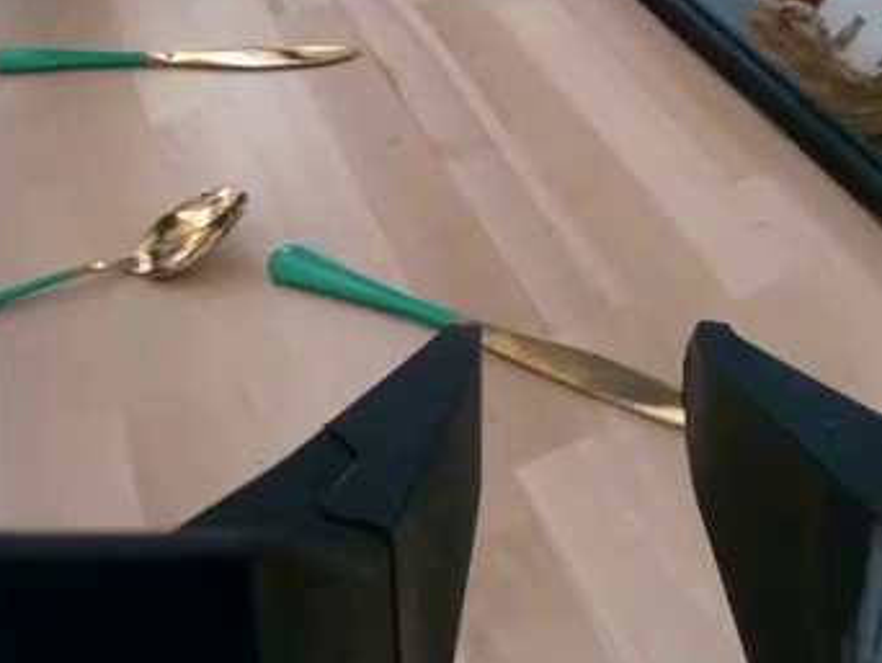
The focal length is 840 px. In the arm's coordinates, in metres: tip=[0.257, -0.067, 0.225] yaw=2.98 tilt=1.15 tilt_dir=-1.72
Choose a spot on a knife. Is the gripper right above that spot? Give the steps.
Knife: at (550, 365)
Spot straight below the gripper: below the picture
Offset right in the picture: about 0.004 m
Offset up in the picture: about 0.162 m
Picture right, in the arm's axes = (cos(yaw), sin(yaw)) = (cos(2.98), sin(2.98)) = (-0.987, 0.161)
Picture up, in the arm's axes = (-sin(yaw), cos(yaw)) = (-0.161, -0.987)
Move = offset right * picture right + offset up * picture up = 0.004 * (-0.987, 0.161) + 0.162 * (-0.161, -0.987) = (-0.030, -0.159) m
New position = tip + move = (0.257, -0.067) + (-0.030, -0.159) = (0.227, -0.226) m
Length of the move = sqrt((-0.030)^2 + (-0.159)^2) = 0.162 m
Lined up (within 0.02 m)? 0.162 >= 0.02, so no
